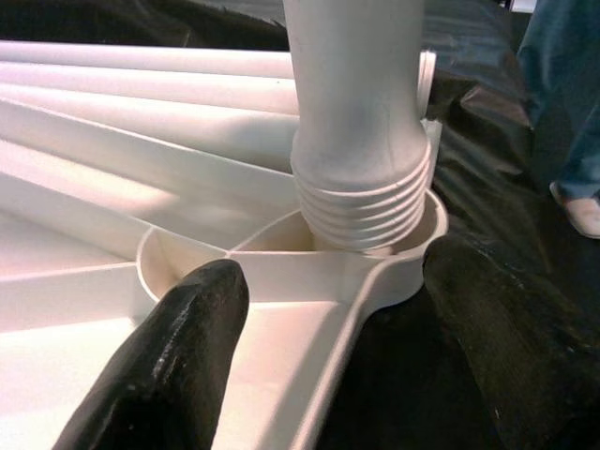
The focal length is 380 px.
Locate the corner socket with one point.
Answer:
(413, 253)

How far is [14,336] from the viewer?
15.8 centimetres

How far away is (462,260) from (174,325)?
2.46 inches

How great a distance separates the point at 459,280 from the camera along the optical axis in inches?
3.39

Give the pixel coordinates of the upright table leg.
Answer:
(362, 103)

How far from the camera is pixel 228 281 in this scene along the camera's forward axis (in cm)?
8.6

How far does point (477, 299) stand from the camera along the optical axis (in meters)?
0.078

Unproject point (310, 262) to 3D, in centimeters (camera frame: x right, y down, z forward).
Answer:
(0.2, 1.5, 15.7)

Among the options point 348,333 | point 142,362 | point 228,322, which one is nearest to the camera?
point 142,362

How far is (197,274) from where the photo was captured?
0.087m

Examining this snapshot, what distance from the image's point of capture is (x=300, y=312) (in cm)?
14.7

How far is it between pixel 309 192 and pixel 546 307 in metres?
0.100

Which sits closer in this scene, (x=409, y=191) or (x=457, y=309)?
(x=457, y=309)

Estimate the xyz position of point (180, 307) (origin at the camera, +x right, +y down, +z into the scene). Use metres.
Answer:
(-0.023, 0.015, 0.071)

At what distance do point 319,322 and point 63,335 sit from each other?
0.108 m

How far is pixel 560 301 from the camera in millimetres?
67

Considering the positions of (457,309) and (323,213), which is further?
(323,213)

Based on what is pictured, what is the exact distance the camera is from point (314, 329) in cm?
15.7
